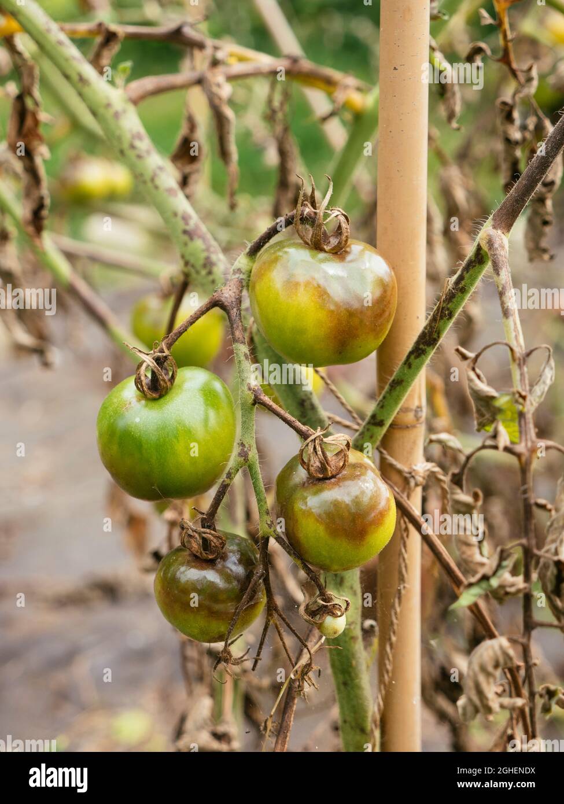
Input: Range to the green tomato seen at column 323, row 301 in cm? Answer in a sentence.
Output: The range from the camera to the green tomato seen at column 323, row 301 is 40.6 centimeters.
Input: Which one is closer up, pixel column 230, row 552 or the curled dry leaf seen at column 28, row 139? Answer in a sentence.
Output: Depth-wise, of pixel column 230, row 552 and the curled dry leaf seen at column 28, row 139, the nearer is pixel column 230, row 552.
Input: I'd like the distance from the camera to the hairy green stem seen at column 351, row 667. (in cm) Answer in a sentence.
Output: Looking through the camera, the hairy green stem seen at column 351, row 667 is about 49.0 centimeters away.
